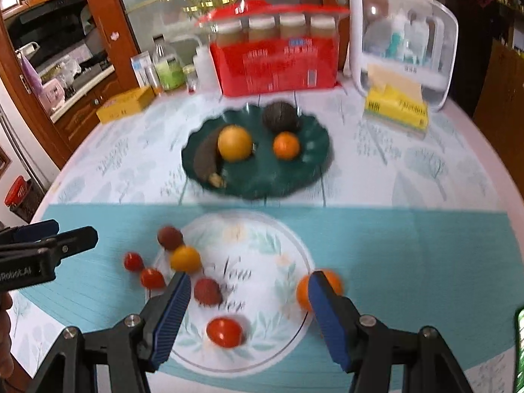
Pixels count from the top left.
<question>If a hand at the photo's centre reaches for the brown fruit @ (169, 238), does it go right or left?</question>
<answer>left</answer>
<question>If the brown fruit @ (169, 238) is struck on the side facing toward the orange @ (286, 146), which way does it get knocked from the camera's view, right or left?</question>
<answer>left</answer>
